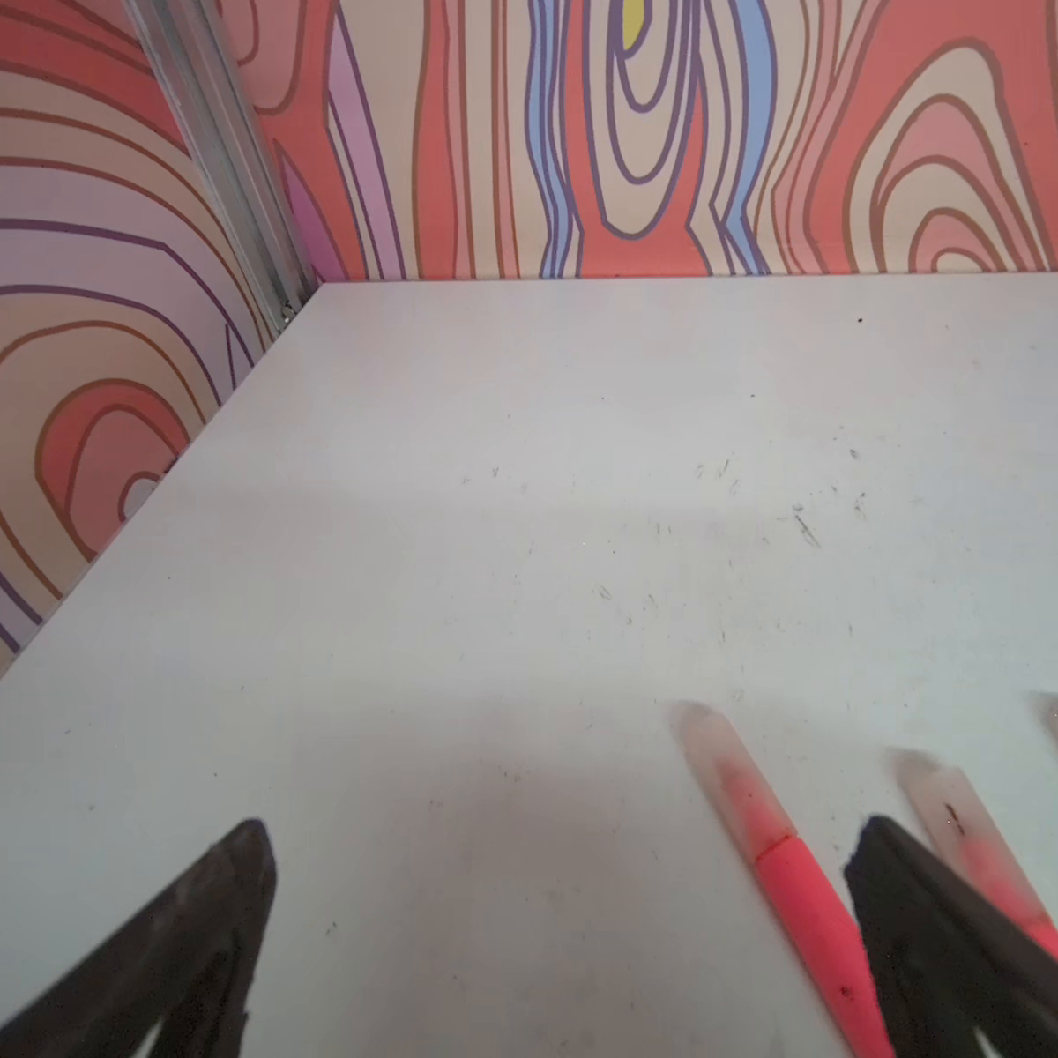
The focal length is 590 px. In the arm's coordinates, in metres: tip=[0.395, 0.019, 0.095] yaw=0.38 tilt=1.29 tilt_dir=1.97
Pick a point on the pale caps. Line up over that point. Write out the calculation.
Pale caps: pixel (718, 761)
Spot straight below the gripper: (579, 990)
Gap right in the image ≈ 0.044 m
Gap up in the image ≈ 0.048 m
Image right, in the arm's axes = (cos(yaw), sin(yaw)) = (cos(0.38), sin(0.38)) = (0.929, 0.371)
Image up, in the arm's axes = (-sin(yaw), cos(yaw)) = (-0.371, 0.929)
Move = gap right × image right + gap up × image up = 0.044 × (0.929, 0.371) + 0.048 × (-0.371, 0.929) = (0.023, 0.061) m
Goal = tip + move = (0.395, 0.019) + (0.023, 0.061) = (0.418, 0.080) m
Distance to move = √(0.023² + 0.061²) = 0.065 m
Already lined up (within 0.02 m)? 0.065 ≥ 0.02, so no
